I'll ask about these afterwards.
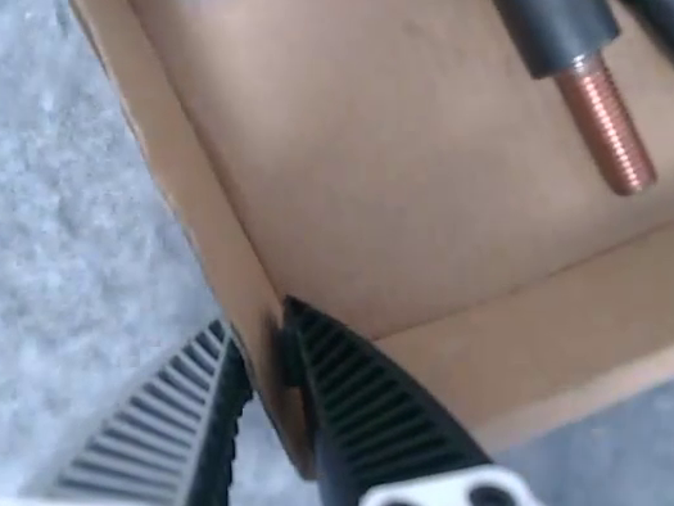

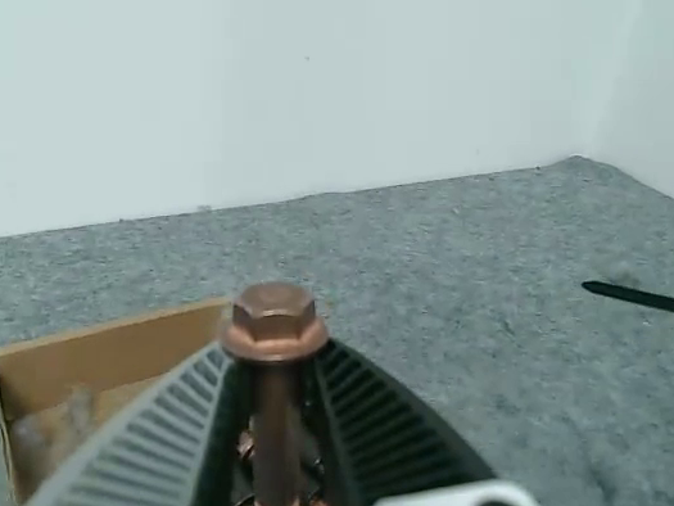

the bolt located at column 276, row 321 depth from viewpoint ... 10.5 centimeters.
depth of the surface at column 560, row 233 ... 50.6 centimeters.
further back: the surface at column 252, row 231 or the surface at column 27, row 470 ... The surface at column 252, row 231.
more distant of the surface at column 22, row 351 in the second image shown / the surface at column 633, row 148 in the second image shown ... The surface at column 633, row 148 in the second image shown.
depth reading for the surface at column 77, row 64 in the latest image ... 39.2 centimeters.
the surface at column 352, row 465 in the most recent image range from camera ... 8.3 centimeters.
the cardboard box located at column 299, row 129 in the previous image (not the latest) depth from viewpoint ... 14.5 centimeters.
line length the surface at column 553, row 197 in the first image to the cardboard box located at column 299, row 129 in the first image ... 6.8 centimeters.
